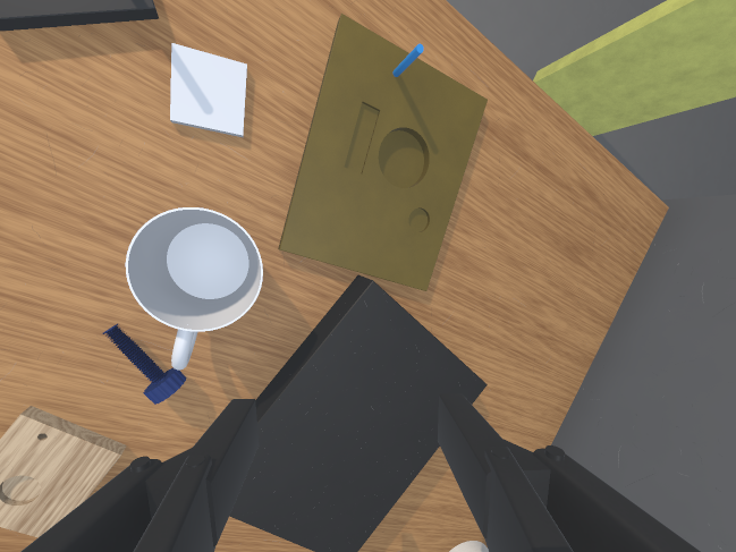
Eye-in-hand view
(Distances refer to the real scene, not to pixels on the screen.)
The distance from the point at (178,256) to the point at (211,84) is 129mm.
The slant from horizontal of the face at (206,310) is 83 deg.
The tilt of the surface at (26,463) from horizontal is 0 deg.
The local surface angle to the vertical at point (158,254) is 8 deg.
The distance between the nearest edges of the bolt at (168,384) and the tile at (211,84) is 154mm.
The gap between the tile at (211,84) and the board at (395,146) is 48mm.
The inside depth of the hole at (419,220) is 4mm.
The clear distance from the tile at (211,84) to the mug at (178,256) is 67mm.
